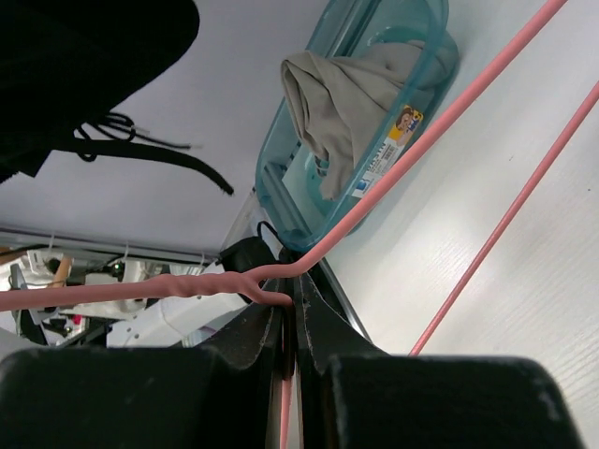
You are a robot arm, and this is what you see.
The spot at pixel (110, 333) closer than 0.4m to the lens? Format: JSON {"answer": false}
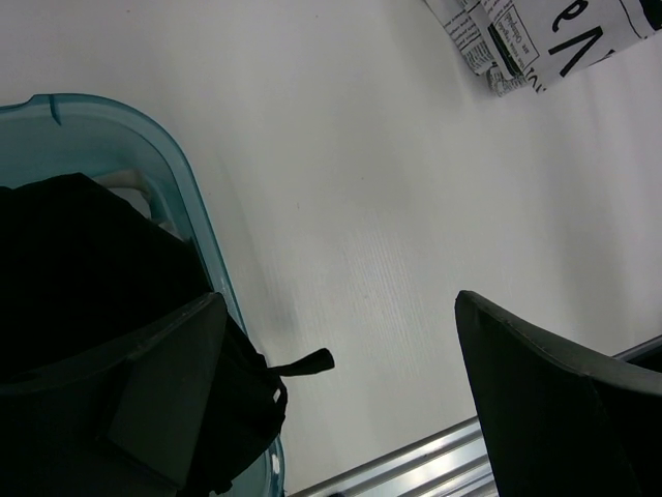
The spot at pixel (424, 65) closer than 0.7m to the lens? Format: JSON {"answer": true}
